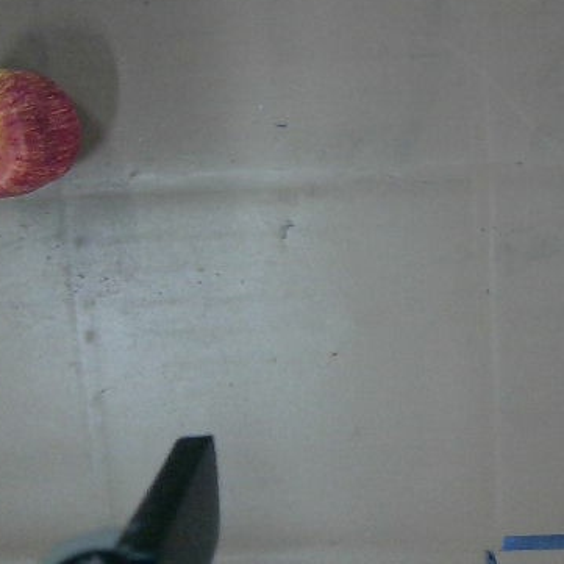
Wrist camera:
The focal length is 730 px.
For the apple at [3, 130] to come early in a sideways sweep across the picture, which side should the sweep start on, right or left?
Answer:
left
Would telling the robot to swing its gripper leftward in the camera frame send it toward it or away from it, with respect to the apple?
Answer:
toward it
